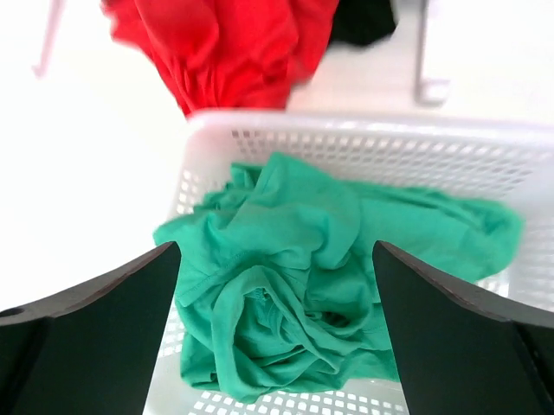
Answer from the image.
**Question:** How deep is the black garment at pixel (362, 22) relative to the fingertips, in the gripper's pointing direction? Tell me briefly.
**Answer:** I'd say 314 millimetres.

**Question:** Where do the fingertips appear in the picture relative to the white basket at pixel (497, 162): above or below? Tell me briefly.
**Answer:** In the picture, the fingertips are below the white basket at pixel (497, 162).

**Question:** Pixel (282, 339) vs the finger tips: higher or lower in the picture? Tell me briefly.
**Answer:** In the picture, pixel (282, 339) appears lower than the finger tips.

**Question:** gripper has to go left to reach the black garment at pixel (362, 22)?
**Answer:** no

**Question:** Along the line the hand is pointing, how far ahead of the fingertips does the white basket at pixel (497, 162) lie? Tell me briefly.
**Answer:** Looks like 117 millimetres.

